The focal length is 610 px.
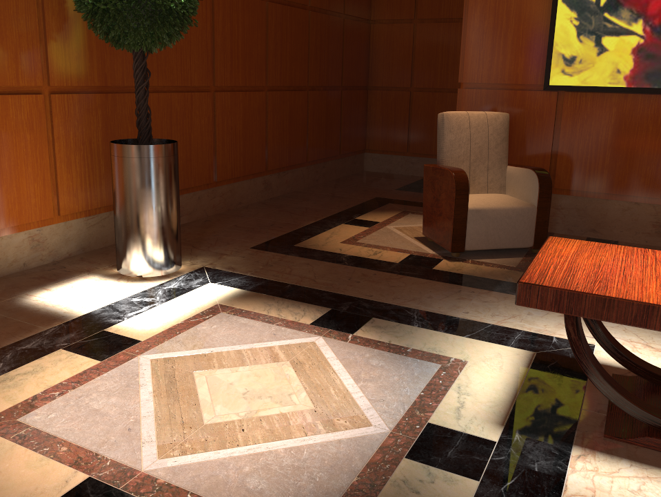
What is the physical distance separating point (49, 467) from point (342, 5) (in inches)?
236

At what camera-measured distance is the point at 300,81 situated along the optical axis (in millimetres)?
6188

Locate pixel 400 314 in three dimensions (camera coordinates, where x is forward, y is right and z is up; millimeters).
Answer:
(3183, 360, -340)

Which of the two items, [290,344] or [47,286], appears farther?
[47,286]

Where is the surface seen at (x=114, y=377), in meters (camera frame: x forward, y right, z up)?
(2.46, -0.86, -0.51)

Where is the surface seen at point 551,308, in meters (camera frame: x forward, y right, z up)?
(2.02, 0.73, -0.20)

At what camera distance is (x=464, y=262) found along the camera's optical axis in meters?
4.11

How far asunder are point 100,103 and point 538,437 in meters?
3.31

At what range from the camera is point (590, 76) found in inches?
177

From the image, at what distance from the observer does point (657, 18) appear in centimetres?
421

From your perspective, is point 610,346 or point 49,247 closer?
point 610,346

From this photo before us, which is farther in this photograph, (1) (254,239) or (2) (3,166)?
(1) (254,239)

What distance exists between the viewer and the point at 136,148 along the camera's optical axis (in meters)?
3.44

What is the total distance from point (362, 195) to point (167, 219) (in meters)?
3.06

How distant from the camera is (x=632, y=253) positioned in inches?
95.5

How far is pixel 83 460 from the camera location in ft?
6.36

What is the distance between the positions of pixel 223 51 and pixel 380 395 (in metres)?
3.61

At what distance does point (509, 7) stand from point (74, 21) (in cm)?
317

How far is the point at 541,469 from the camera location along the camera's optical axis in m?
1.96

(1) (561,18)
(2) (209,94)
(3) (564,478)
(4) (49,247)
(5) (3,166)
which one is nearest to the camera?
(3) (564,478)

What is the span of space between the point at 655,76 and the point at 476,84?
1301mm

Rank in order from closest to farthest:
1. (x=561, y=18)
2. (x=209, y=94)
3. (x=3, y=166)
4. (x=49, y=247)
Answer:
1. (x=3, y=166)
2. (x=49, y=247)
3. (x=561, y=18)
4. (x=209, y=94)

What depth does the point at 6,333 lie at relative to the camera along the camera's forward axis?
112 inches
